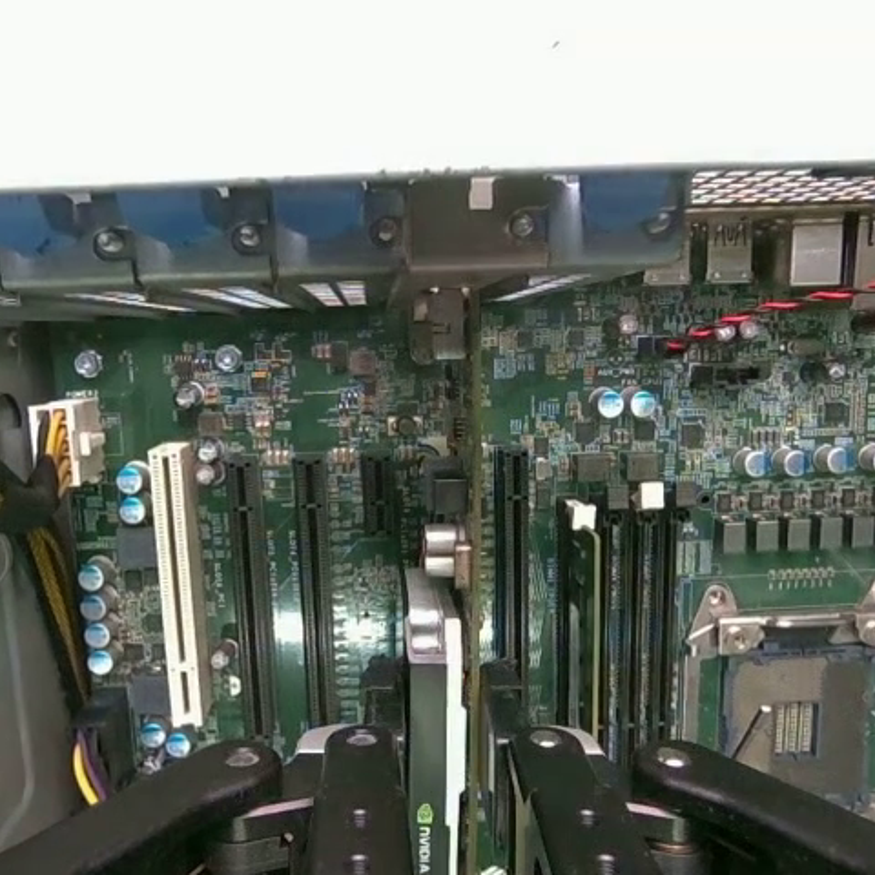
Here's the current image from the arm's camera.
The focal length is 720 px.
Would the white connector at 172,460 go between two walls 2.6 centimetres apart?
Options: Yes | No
Yes
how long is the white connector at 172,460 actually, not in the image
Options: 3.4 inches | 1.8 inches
3.4 inches
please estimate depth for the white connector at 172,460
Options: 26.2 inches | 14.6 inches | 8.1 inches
8.1 inches
